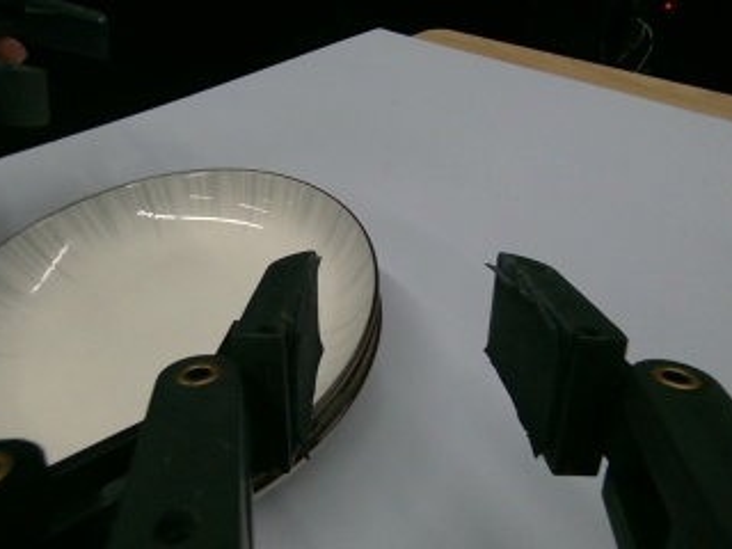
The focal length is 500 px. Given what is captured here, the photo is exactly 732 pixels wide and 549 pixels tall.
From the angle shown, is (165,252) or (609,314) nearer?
(609,314)

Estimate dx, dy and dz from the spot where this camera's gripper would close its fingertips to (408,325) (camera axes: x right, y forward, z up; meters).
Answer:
(0.012, 0.122, -0.018)

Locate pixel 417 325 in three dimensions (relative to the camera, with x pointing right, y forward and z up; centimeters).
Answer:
(2.4, 23.4, -2.4)

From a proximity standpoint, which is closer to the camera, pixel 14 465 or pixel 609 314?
pixel 14 465

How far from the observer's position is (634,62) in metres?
1.653

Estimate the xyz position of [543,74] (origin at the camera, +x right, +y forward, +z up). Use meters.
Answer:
(0.160, 0.449, 0.181)

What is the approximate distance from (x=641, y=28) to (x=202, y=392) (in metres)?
1.943

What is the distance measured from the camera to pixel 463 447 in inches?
7.37

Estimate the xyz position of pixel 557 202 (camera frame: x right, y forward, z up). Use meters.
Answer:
(0.115, 0.300, 0.043)

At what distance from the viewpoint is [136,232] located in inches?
10.18

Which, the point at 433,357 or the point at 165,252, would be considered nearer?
the point at 433,357

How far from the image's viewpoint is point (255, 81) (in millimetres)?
482

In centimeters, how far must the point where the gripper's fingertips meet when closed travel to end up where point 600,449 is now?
5.0

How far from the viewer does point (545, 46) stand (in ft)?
4.484

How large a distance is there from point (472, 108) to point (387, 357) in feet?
0.868

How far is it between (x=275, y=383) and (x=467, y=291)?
0.608 ft

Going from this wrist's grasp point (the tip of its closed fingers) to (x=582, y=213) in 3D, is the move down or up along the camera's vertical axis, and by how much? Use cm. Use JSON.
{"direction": "up", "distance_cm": 4.2}

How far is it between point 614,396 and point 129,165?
381 millimetres

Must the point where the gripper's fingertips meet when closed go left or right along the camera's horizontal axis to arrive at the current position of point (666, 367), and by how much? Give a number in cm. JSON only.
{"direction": "right", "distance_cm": 3.5}

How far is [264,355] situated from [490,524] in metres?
0.130

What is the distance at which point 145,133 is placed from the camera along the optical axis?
409 mm

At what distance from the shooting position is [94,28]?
0.265m

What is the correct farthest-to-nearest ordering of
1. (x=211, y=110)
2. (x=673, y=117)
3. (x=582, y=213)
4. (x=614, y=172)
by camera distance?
1. (x=211, y=110)
2. (x=673, y=117)
3. (x=614, y=172)
4. (x=582, y=213)

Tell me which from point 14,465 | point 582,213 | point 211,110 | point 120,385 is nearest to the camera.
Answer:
point 14,465

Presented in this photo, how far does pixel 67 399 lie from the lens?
20.6 centimetres

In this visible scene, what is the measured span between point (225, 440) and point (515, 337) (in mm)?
55

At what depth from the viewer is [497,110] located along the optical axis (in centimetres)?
39.8
